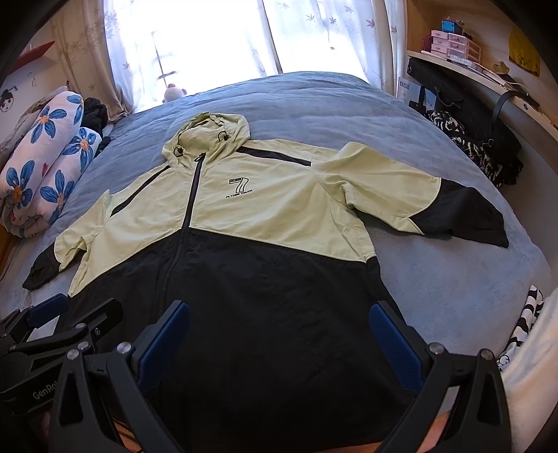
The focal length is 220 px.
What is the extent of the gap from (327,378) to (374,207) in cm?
24.7

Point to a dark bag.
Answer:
[464, 139]

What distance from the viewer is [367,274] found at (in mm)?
240

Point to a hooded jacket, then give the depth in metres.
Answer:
[265, 223], 0.317 metres

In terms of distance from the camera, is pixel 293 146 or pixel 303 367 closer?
pixel 303 367

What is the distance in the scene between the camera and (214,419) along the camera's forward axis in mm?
146

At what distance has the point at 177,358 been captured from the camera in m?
0.189

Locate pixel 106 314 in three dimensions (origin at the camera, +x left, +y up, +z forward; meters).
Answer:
(0.119, -0.050, 0.104)

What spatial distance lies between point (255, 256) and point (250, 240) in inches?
1.26

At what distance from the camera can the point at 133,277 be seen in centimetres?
26.4

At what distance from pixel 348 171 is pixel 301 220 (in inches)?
5.85

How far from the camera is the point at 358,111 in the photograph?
0.589 meters

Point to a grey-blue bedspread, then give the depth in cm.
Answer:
[453, 272], 22.7 cm

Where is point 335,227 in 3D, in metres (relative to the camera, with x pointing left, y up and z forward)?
(-0.080, 0.019, 0.307)

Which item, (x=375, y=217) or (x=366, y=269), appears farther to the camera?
(x=375, y=217)

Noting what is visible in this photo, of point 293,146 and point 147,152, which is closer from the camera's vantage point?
point 293,146

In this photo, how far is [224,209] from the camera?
36.1 cm

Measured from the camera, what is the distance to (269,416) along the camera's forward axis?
147 millimetres

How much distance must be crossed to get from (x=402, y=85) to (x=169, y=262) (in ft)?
5.081

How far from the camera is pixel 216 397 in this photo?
161 mm
